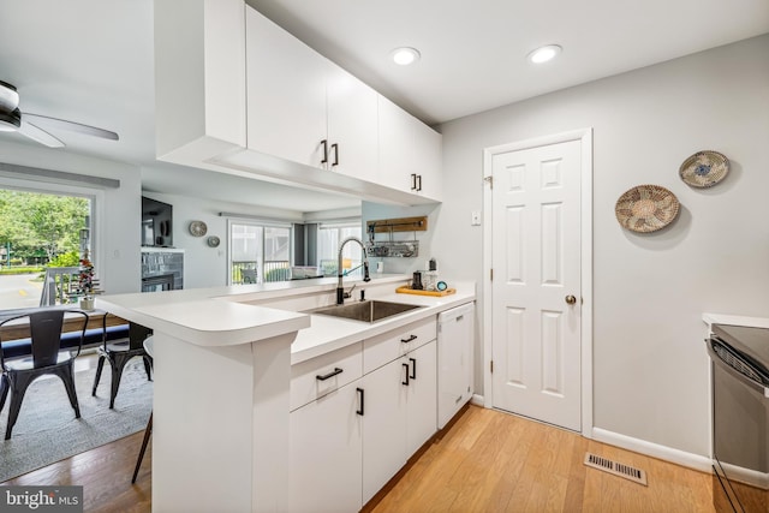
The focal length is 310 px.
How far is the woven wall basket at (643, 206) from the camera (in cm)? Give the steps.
Endpoints: (614, 208), (681, 208)
Real span ~ 39.9 cm
Span in the image = 681 - 614 = 67 px
Distance = focal length * real span / span in the image = 310 * 39.9 / 67 = 184.6 cm
